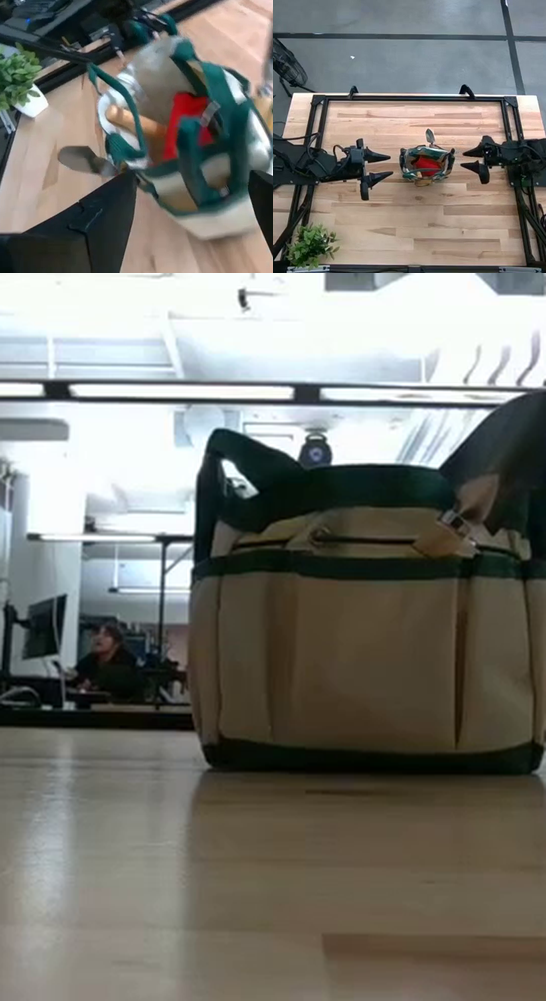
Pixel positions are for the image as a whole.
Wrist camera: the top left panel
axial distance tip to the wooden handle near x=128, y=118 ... 13.8 centimetres
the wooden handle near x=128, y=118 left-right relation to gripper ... Left
